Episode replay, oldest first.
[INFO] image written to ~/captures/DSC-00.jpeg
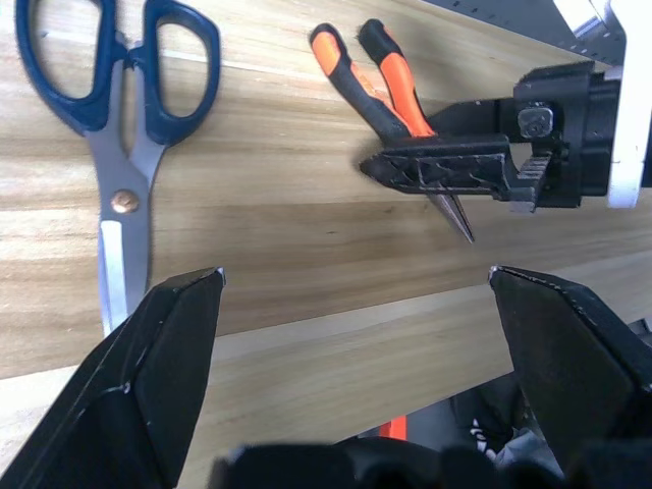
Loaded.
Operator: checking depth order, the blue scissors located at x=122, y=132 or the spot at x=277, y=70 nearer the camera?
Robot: the blue scissors located at x=122, y=132
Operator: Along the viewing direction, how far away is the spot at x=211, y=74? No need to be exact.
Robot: 7 inches
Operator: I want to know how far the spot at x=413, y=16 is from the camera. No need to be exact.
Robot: 11 inches
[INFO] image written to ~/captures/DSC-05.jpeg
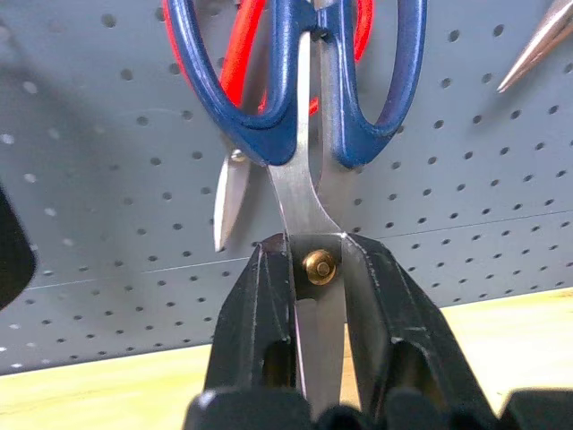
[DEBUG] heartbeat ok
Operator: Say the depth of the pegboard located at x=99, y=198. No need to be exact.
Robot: 9 inches
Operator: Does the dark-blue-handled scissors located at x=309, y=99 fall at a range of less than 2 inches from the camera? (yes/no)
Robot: no
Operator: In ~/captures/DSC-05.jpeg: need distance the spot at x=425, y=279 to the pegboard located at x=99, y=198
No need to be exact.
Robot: 10 inches
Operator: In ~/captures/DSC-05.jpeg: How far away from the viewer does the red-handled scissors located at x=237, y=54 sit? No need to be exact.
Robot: 6 inches
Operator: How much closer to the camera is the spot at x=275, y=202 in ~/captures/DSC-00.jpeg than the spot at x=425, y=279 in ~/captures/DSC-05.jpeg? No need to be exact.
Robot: 4 inches
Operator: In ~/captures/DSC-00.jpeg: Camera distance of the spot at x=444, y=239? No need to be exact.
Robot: 10 inches
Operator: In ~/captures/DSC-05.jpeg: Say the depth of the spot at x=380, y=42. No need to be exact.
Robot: 7 inches
